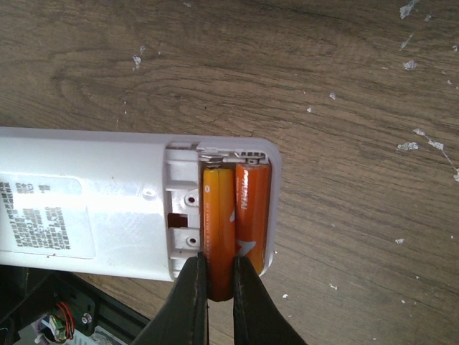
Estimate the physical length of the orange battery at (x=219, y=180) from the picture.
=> approx. 4.3 cm
